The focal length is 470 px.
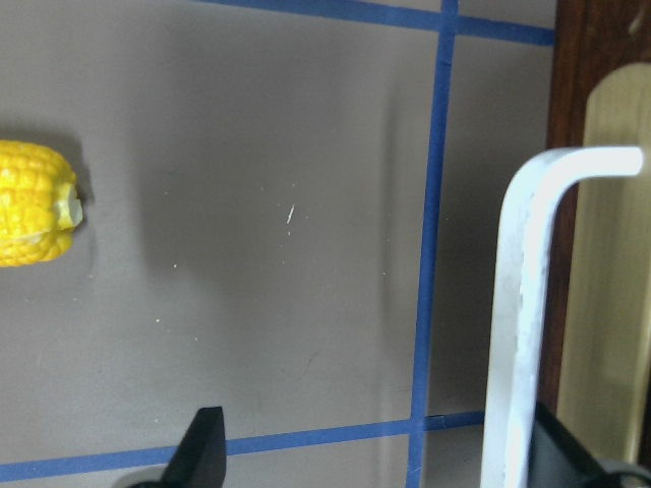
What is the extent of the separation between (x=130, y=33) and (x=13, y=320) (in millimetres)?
147

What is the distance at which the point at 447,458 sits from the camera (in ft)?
1.023

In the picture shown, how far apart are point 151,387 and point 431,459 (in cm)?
18.4

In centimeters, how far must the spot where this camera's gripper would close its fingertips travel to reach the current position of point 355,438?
14.2

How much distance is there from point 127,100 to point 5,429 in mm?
173

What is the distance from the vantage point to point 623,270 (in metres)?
0.141

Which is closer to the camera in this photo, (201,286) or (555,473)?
(555,473)

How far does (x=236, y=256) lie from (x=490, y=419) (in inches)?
6.03

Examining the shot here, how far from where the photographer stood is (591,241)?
15.4cm

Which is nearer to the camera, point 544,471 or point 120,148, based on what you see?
point 544,471

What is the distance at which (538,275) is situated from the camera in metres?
0.128

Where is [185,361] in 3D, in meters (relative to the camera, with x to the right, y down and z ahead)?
(-0.076, 0.062, 0.252)

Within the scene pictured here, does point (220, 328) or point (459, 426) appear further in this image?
point (459, 426)

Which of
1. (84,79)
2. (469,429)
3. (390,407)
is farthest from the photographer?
(469,429)

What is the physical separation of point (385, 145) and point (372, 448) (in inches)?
7.29

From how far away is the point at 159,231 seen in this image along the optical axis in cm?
23.6

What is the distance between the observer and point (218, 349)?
25.5 centimetres

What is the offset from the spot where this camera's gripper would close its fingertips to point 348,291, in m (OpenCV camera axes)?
(-0.001, -0.031, 0.110)

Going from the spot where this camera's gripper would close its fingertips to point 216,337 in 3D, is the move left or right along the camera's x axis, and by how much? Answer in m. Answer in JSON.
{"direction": "left", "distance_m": 0.073}

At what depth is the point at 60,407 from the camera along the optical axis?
0.782ft

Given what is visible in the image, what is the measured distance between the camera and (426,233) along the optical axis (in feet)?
0.910

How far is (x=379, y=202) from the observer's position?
0.873ft

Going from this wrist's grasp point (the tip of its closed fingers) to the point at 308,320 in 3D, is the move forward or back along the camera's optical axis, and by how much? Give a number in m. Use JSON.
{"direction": "forward", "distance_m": 0.107}

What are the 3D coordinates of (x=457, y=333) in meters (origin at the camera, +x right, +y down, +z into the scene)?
(0.081, 0.055, 0.296)

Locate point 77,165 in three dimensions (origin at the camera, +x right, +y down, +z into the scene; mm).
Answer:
(-117, -38, 221)

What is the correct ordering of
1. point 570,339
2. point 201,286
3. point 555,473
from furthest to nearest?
point 201,286
point 570,339
point 555,473

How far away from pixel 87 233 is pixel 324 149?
125 mm
